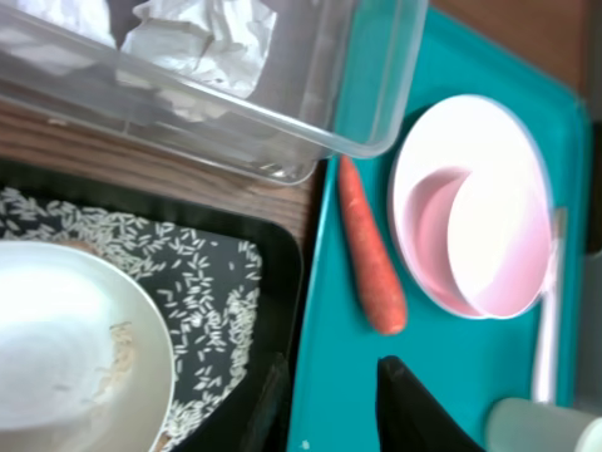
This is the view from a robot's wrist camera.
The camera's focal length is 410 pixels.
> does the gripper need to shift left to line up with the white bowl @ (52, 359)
yes
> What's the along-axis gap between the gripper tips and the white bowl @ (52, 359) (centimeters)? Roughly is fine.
8 centimeters
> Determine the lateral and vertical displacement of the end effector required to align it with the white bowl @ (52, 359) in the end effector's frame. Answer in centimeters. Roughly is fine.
left: 14 centimeters, down: 8 centimeters
